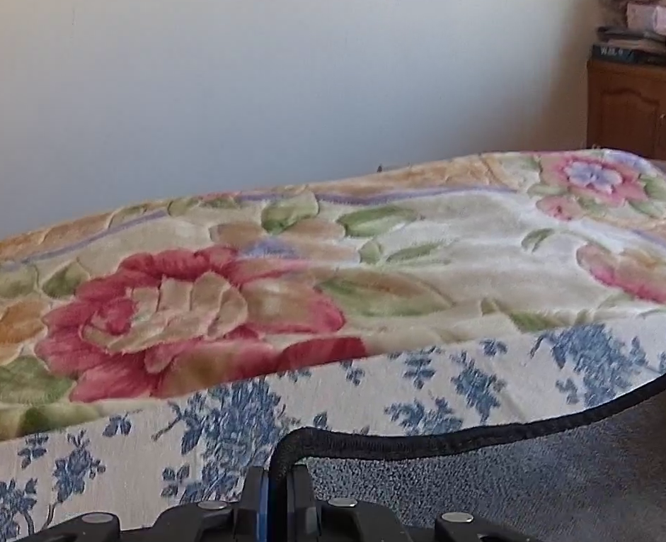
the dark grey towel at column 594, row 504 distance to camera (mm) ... 183
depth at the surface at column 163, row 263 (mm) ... 518
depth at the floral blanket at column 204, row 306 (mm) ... 439
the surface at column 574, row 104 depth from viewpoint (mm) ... 1555
